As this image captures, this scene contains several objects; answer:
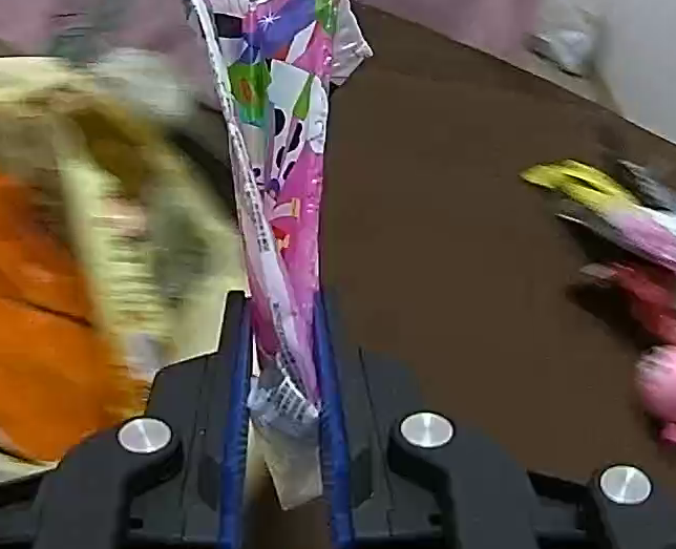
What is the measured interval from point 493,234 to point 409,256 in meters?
0.066

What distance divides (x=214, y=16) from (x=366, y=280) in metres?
0.174

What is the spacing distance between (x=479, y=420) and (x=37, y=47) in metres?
0.598

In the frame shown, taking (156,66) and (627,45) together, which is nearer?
(156,66)

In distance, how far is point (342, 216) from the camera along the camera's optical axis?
30.1cm

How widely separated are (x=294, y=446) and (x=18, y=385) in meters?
0.164

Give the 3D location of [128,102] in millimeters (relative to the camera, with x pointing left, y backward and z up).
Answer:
(109, -313, 88)

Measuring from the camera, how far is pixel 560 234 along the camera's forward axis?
371 mm

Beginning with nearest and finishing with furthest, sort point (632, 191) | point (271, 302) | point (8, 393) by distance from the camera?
point (271, 302), point (8, 393), point (632, 191)

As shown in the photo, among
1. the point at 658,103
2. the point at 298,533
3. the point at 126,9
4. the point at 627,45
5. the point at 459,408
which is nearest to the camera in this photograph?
the point at 298,533

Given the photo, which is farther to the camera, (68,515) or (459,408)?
(459,408)

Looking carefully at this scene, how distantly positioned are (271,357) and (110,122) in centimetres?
24.5

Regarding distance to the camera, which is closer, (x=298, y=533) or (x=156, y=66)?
(x=298, y=533)

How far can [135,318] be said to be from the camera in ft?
0.862

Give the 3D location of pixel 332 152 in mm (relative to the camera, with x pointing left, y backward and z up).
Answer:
(3, -329, 63)

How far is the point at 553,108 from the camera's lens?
1.617 ft

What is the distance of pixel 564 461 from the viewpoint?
10.22 inches

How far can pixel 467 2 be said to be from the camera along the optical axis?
0.544m

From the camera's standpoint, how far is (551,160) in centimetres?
43.1

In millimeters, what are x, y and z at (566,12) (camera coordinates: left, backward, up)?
(-720, -1776, 772)

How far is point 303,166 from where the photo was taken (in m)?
0.111

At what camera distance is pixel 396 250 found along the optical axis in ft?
0.989
